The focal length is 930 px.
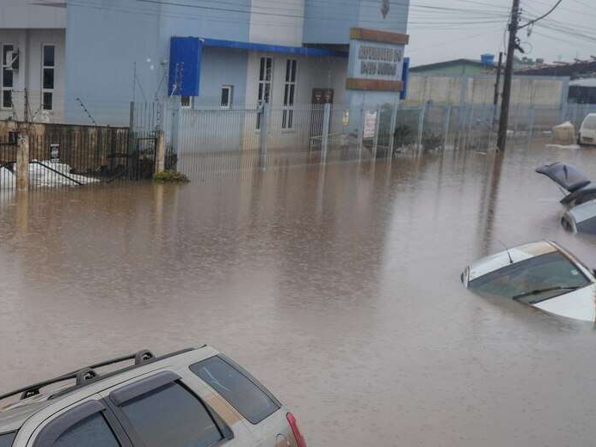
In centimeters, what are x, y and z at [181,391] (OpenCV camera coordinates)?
(-69, 101, 550)

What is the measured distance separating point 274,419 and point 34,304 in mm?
6678

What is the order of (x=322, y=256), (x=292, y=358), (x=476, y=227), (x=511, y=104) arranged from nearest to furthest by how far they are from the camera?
(x=292, y=358) → (x=322, y=256) → (x=476, y=227) → (x=511, y=104)

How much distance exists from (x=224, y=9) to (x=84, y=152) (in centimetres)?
1028

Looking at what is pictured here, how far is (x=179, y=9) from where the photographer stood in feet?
105

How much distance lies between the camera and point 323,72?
4126cm

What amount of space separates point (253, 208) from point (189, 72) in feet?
36.2

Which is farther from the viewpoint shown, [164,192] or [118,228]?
[164,192]

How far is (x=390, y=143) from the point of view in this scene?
38.6 meters

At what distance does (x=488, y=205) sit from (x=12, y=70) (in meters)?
21.0

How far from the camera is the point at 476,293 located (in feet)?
46.7

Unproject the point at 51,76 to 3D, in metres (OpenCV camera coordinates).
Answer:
(-9.70, -5.81, 35.87)

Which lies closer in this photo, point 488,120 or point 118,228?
point 118,228

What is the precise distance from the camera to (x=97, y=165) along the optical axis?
2685cm

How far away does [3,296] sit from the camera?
40.4 ft

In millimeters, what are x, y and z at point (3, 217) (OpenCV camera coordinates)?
(-6250, -158, 19148)

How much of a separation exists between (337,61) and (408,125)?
421 centimetres

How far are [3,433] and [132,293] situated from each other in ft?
27.7

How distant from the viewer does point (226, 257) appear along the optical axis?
1616 cm

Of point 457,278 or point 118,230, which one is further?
point 118,230

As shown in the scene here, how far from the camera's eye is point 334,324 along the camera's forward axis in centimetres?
1208

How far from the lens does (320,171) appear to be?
3168cm

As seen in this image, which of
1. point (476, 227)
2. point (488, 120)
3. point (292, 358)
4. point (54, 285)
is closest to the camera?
point (292, 358)
